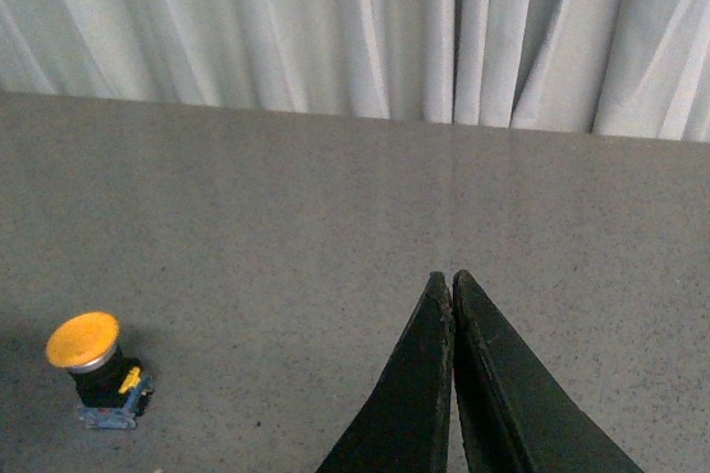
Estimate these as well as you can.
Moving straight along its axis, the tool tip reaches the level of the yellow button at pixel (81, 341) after 13 centimetres.
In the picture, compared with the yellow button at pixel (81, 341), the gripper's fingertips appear higher.
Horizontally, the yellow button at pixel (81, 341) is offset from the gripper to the left.
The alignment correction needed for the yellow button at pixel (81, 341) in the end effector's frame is 20 centimetres left and 17 centimetres down.
